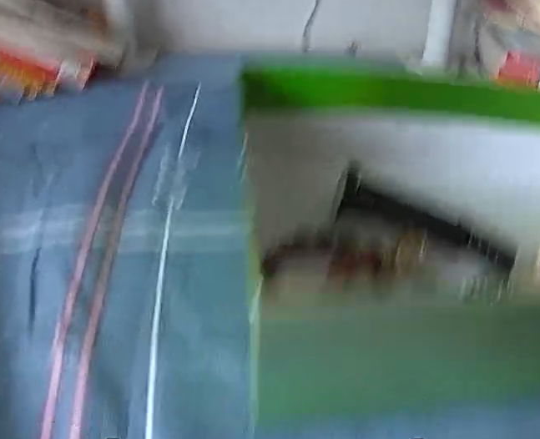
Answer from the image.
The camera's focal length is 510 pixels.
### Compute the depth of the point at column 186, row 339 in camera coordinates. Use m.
0.232 metres

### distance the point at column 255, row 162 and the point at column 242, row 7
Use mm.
331 millimetres

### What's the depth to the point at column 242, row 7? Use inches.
23.0 inches

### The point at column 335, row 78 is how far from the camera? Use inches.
12.4 inches

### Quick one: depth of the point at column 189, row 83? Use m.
0.467 metres

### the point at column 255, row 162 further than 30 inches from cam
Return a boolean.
false

